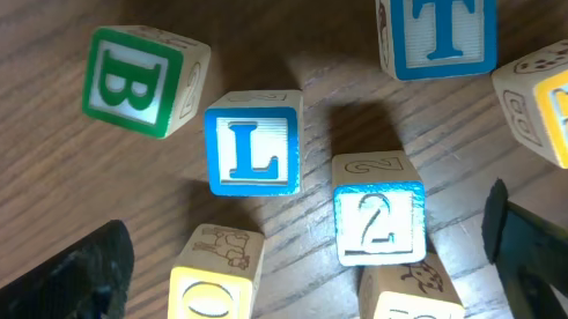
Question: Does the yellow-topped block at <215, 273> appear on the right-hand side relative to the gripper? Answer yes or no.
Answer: No.

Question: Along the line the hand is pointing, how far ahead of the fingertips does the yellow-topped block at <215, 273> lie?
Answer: 0.9 inches.

